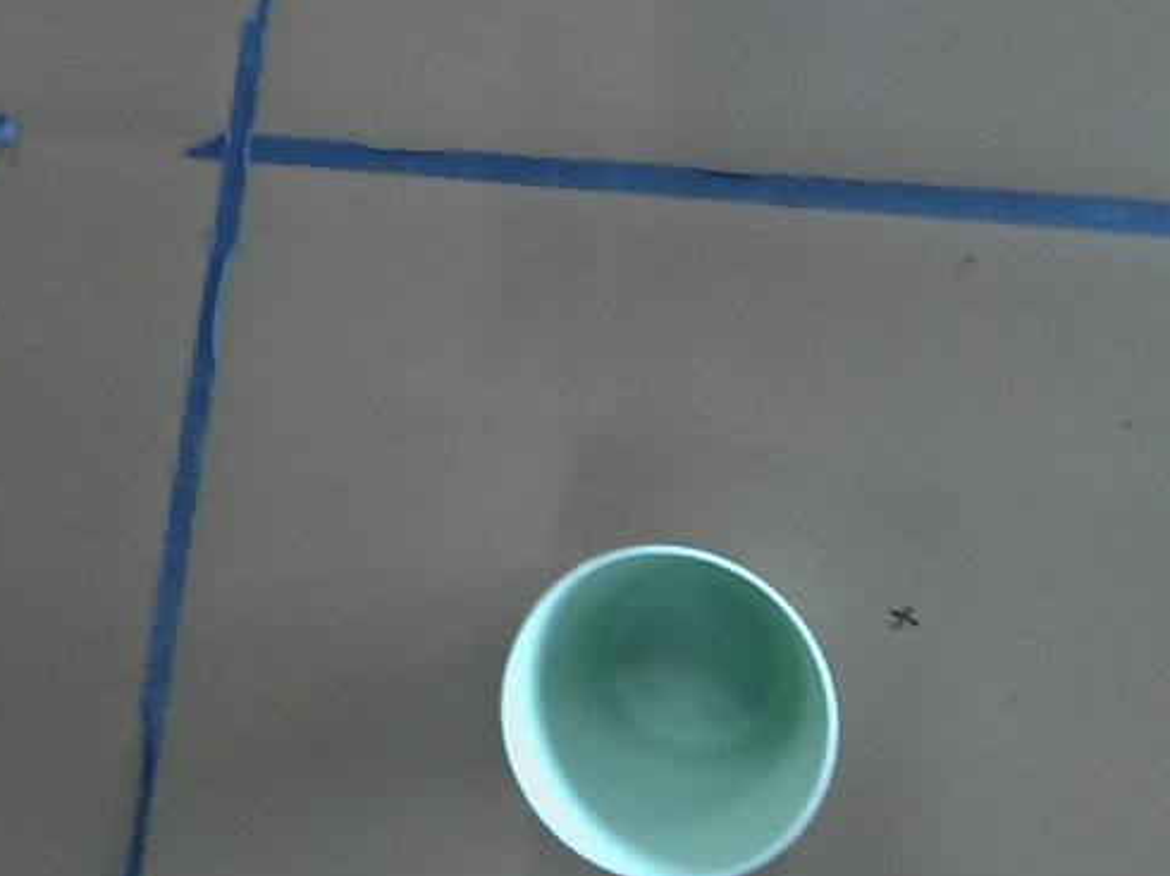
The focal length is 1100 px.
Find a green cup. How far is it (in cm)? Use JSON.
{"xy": [672, 748], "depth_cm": 32.6}
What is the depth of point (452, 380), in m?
0.36
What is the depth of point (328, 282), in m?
0.37
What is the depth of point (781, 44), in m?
0.34
